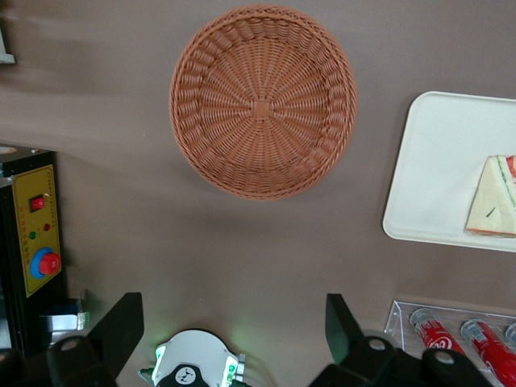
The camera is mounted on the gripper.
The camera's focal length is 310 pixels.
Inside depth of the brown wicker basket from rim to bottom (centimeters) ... 4.6 cm
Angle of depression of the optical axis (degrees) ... 72 deg
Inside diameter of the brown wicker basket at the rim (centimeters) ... 27.3 cm
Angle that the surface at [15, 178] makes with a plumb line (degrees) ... 1 deg
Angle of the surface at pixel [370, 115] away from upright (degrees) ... 90 deg
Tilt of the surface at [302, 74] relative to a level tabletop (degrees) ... 3 deg
